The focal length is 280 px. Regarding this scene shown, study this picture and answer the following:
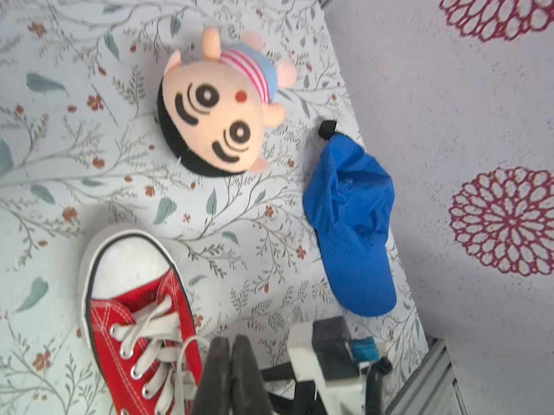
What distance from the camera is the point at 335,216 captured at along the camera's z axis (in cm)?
43.4

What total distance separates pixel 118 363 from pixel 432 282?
634mm

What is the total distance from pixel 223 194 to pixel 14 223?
0.204 m

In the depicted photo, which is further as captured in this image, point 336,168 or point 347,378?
point 336,168

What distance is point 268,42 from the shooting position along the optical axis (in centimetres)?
46.5

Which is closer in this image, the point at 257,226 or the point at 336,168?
the point at 257,226

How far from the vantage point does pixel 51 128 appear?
229 mm

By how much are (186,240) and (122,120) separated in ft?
0.452

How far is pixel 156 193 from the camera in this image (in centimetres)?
28.7

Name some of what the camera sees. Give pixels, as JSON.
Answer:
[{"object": "pinched lace", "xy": [143, 325]}]

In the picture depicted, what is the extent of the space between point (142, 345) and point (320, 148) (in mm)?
386

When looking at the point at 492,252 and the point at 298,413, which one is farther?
the point at 492,252

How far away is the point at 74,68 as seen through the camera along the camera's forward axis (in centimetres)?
25.1

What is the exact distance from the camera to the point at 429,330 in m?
0.690

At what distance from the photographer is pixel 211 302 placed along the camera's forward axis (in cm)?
30.7

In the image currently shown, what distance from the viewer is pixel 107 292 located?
0.209 m

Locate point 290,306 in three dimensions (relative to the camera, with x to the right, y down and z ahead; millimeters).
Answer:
(15, 121, 386)

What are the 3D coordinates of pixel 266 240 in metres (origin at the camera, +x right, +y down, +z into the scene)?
(-0.017, 0.040, 0.380)
